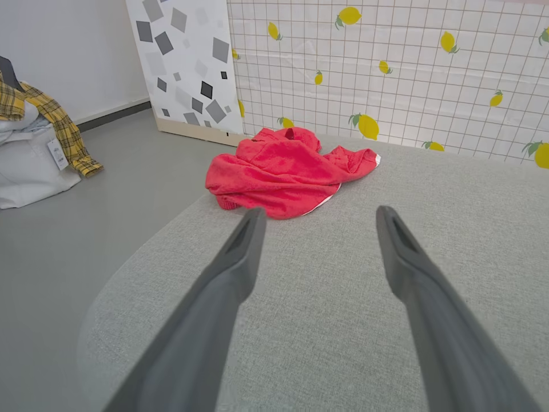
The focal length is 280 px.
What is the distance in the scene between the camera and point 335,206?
36.2 cm

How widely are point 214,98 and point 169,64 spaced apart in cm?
25.4

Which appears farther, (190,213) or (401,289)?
(190,213)

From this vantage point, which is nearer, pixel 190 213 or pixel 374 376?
pixel 374 376

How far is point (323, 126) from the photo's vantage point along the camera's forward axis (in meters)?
1.098

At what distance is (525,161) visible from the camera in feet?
2.612

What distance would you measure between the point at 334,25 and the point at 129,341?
0.997 m

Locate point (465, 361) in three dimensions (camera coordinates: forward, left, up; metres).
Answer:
(0.052, -0.038, -0.032)

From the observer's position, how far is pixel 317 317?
0.250m

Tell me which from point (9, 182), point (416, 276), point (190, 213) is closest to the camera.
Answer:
point (416, 276)

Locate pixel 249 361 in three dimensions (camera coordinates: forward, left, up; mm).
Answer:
(237, 21, -128)

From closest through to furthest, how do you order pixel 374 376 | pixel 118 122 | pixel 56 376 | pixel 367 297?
pixel 374 376
pixel 367 297
pixel 56 376
pixel 118 122

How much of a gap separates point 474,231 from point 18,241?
1.251 metres

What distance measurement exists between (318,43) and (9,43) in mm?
1376

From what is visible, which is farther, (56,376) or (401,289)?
(56,376)

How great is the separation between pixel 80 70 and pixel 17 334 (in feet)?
4.648

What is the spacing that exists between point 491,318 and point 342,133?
0.940m

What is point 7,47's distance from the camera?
1.278 metres

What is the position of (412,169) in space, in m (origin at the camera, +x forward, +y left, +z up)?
(0.420, -0.219, 0.059)

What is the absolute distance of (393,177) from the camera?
40.3 cm

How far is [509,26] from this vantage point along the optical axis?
2.159 feet

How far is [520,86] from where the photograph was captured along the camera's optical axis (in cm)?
71.5

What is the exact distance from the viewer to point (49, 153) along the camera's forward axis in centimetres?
109.0
